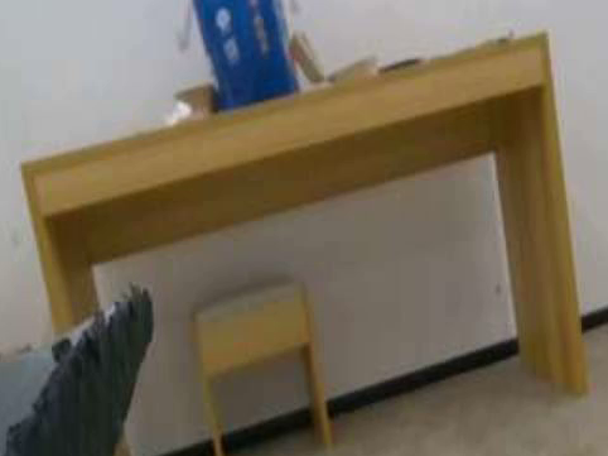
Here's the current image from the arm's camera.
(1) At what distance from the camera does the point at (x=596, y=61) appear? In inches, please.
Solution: 84.5 inches
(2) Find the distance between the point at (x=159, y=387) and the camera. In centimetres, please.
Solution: 202.6 centimetres
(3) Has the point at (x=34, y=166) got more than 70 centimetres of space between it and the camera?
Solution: yes
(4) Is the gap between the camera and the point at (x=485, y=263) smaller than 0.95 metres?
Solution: no
